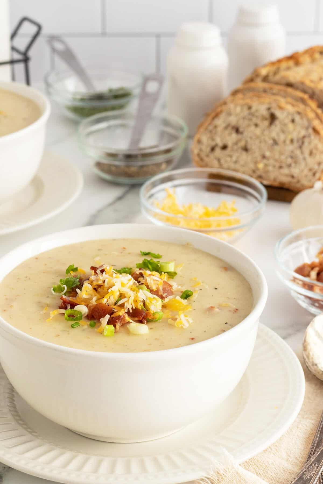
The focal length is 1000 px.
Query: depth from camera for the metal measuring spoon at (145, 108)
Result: approximately 34 inches
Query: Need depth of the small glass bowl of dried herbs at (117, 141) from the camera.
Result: approximately 34 inches
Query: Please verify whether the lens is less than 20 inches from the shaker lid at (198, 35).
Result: no
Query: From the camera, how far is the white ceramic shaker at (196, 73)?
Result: approximately 34 inches
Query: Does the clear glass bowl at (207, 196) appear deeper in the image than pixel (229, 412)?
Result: yes
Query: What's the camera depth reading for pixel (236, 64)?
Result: approximately 36 inches
